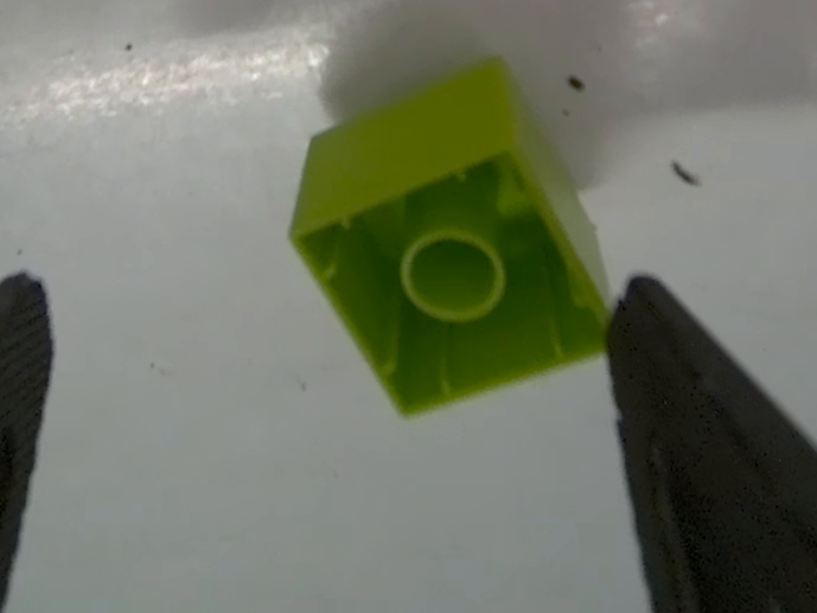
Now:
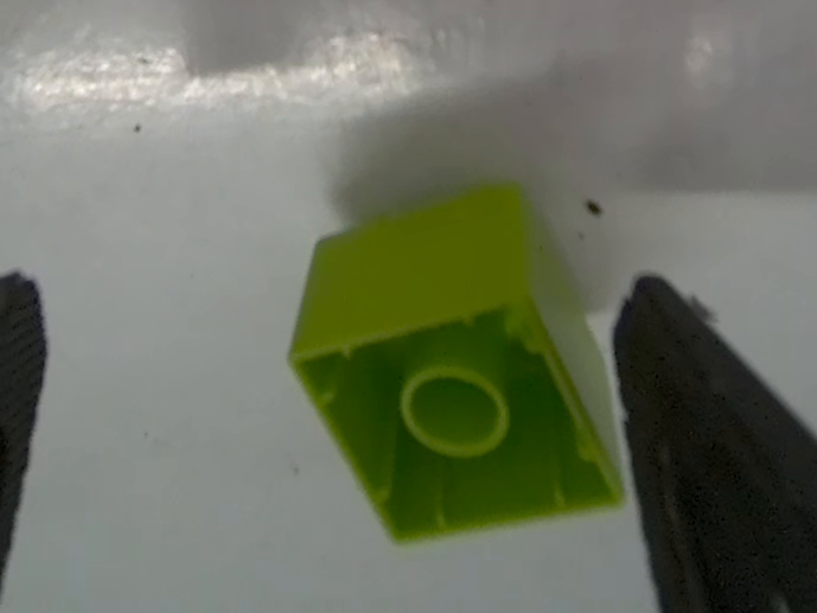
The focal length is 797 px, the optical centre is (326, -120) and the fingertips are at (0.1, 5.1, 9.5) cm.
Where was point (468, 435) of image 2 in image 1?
[468, 298]
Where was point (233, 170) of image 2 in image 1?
[225, 81]
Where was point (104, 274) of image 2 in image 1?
[104, 203]
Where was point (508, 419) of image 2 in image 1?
[504, 277]
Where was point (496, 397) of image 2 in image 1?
[492, 256]
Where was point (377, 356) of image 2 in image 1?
[375, 231]
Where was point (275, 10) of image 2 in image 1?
out of view
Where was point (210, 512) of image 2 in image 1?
[221, 434]
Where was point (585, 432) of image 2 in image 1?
[578, 278]
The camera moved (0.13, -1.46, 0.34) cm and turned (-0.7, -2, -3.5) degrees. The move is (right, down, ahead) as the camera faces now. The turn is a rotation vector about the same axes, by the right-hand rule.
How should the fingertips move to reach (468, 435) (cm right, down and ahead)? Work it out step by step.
In image 1: (468, 298)
Lens distortion: small
With the camera's turn undone = (468, 298) rotated by (0.7, 2, 3.5) degrees = (470, 297)
Parallax in y = 297 - 435 = -138 px
Pixels from centre = 297 - (-120) = 417 px
Depth = (focal length × move down - pixels from centre × move ahead) / parallax = (797 × (-1.46) - 417 × 0.34) / (-138) = (-1163.62 - 141.78) / (-138) = -1305.4 / (-138) = 9.5 cm
Right of the camera ≈ 1.7 cm
Down from the camera ≈ 6.2 cm
From the fingertips = (right, down, depth) - fingertips = (1.7, 6.2, 9.5) - (0.1, 5.1, 9.5) = (1.6, 1.1, 0.0) cm
If I closed now, would that point be between the fingertips? yes
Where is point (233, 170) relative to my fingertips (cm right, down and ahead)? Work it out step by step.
In image 1: (225, 81)
Lens distortion: small
With the camera's turn undone = (225, 81) rotated by (0.7, 2, 3.5) degrees = (242, 64)
Parallax in y = 64 - 170 = -106 px
Pixels from centre = 64 - (-120) = 184 px
Depth = (focal length × move down - pixels from centre × move ahead) / parallax = (797 × (-1.46) - 184 × 0.34) / (-106) = (-1163.62 - 62.56) / (-106) = -1226.18 / (-106) = 11.6 cm
Right of the camera ≈ -1.3 cm
Down from the camera ≈ 3.9 cm
From the fingertips = (right, down, depth) - fingertips = (-1.3, 3.9, 11.6) - (0.1, 5.1, 9.5) = (-1.4, -1.2, 2.1) cm
If I closed now, would that point be between the fingertips? no
